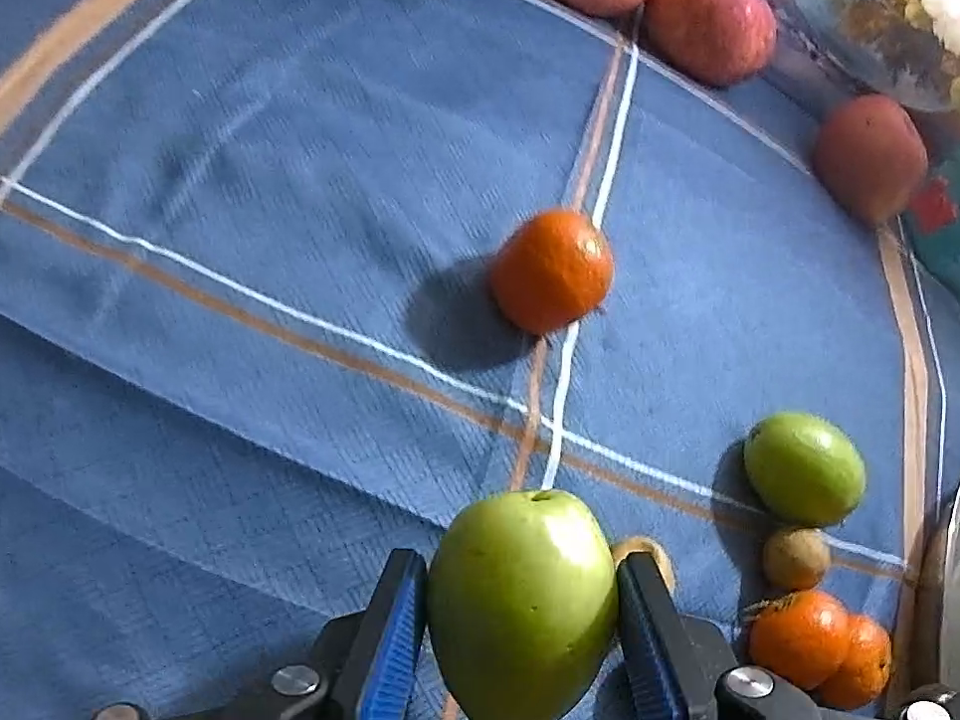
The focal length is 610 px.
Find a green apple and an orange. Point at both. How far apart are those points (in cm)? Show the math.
Green apple: at (522, 605), depth: about 10.2 cm
Orange: at (550, 276), depth: about 17.2 cm
Offset in the image plane: about 7.2 cm
Depth offset = 17.2 - 10.2 = 7.0 cm
Total distance = sqrt(offset in the image plane^2 + depth offset^2) = sqrt(7.2^2 + 7.0^2) = 10.0 cm
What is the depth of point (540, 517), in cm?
11.0
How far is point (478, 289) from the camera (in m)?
0.194
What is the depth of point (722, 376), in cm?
22.7
